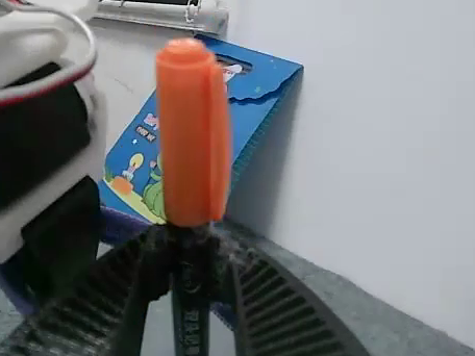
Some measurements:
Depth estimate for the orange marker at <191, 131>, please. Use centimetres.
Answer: 10.7 centimetres
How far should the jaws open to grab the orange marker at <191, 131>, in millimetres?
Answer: 18 millimetres
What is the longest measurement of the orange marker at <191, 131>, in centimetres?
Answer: 4.6 centimetres
